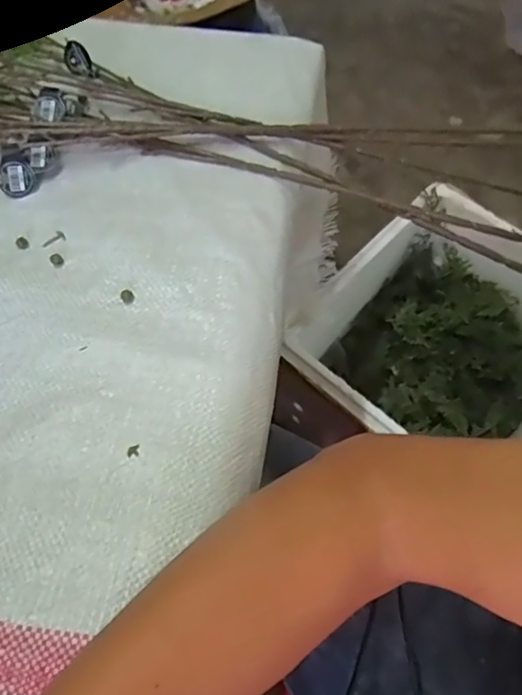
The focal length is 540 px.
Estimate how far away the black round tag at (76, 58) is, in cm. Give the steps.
Opposite edges: (77, 41), (77, 75)
Physical size ≈ 2.5 cm
Apparent size = 75 - 41 = 34 px
Depth = focal length × physical size / apparent size = 540 × 2.5 / 34 = 39.7 cm
